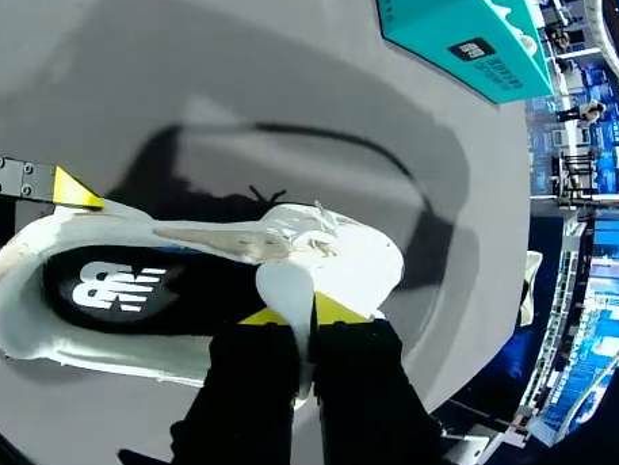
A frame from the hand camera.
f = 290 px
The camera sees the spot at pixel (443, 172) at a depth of 0.36 meters.
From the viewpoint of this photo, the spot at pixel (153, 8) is 0.15 meters away.
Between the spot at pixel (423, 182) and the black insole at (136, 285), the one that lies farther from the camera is the spot at pixel (423, 182).
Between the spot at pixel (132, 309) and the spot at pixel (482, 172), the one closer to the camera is the spot at pixel (132, 309).
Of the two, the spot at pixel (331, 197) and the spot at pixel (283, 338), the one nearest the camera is the spot at pixel (283, 338).
